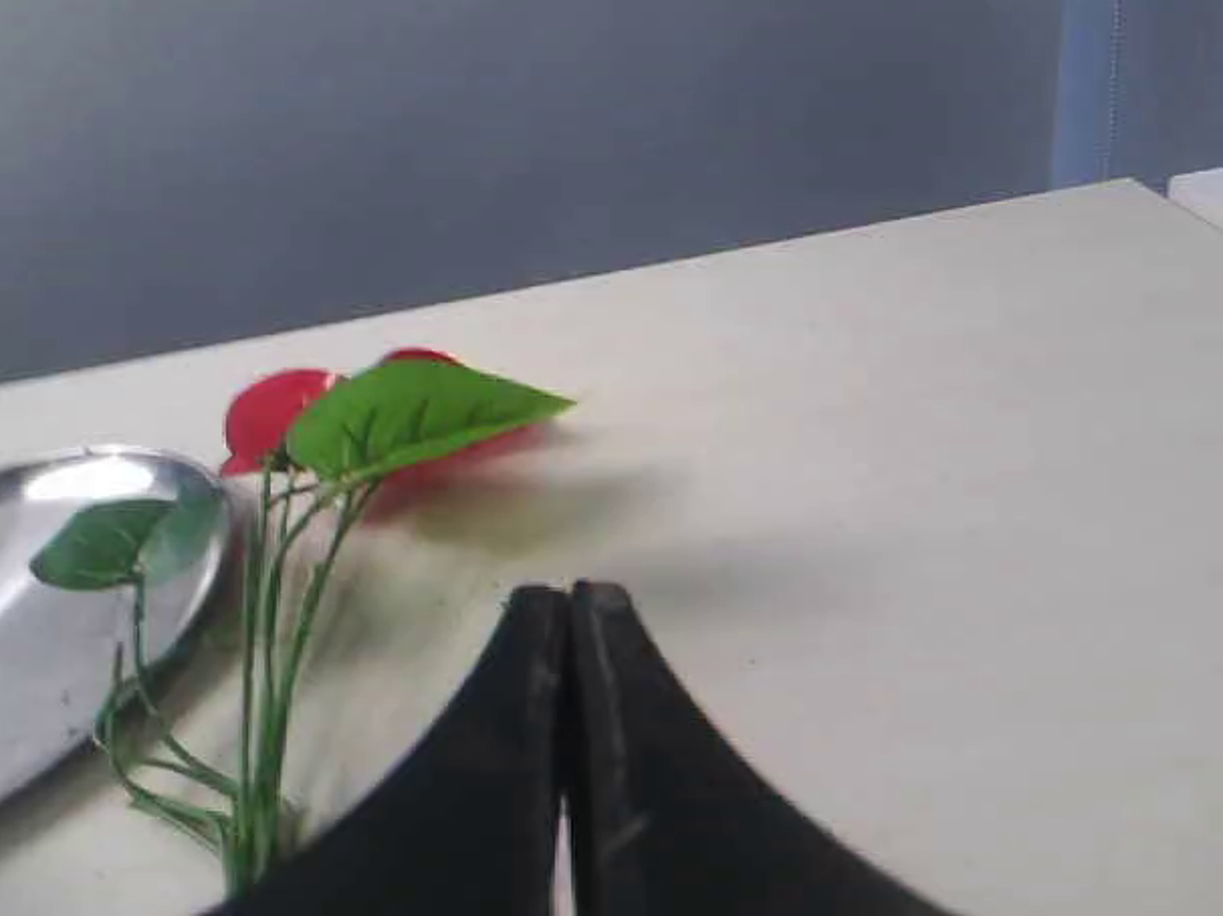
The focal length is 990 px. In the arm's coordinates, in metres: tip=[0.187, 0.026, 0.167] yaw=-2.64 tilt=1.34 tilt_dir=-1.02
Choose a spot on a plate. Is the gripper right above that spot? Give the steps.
Plate: pixel (23, 624)
Going straight down, the gripper lands: below the picture
Error right in the picture ≈ -0.296 m
Error up in the picture ≈ 0.244 m
Picture right, in the arm's axes = (cos(yaw), sin(yaw)) = (cos(-2.64), sin(-2.64)) = (-0.877, -0.481)
Picture up, in the arm's axes = (-sin(yaw), cos(yaw)) = (0.481, -0.877)
Move = error right · picture right + error up · picture up = -0.296 · (-0.877, -0.481) + 0.244 · (0.481, -0.877) = (0.377, -0.072) m
Goal = tip + move = (0.187, 0.026) + (0.377, -0.072) = (0.564, -0.046) m
Distance to move = √(0.377² + (-0.072)²) = 0.384 m
Lined up (within 0.02 m)? 0.384 ≥ 0.02, so no
